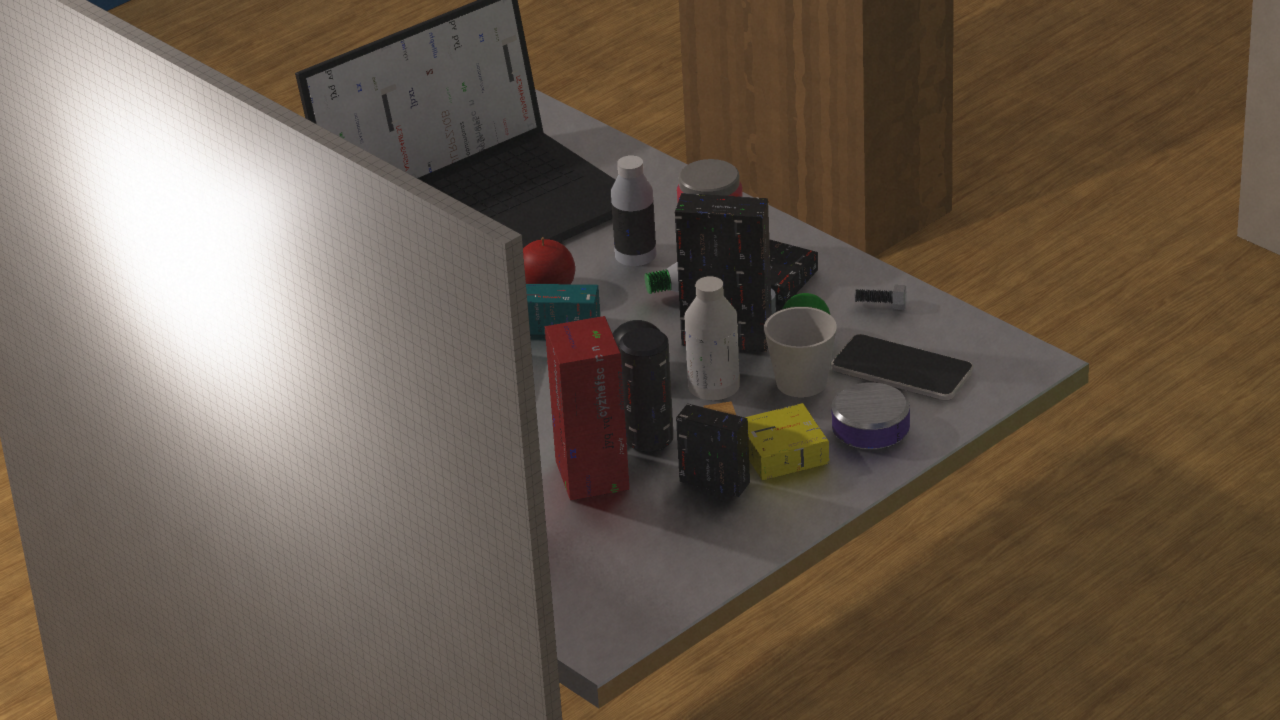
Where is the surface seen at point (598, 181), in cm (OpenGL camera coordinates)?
(-5.1, 21.9, -395.1)

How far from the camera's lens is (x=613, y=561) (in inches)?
132.09

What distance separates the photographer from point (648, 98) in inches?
221.70

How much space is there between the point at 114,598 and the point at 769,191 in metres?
1.797

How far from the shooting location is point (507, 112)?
13.176 ft

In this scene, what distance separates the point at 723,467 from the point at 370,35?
102.81 inches

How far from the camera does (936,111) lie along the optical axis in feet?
16.858

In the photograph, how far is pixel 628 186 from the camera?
3759 mm

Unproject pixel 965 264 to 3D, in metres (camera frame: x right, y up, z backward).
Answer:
(0.520, 0.153, -5.151)

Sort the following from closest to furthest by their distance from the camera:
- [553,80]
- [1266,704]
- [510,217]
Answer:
1. [510,217]
2. [1266,704]
3. [553,80]

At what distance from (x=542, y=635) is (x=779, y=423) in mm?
513

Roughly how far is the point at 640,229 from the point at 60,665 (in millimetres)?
912

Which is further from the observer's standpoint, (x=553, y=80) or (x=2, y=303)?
(x=553, y=80)

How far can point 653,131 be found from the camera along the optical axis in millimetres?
5538

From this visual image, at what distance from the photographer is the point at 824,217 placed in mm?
5190

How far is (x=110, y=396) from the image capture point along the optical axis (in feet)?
11.620

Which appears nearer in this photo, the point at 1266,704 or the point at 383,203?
the point at 383,203

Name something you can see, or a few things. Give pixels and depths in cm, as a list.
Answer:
- bottle [633, 214]: 377.2 cm
- can [647, 389]: 345.6 cm
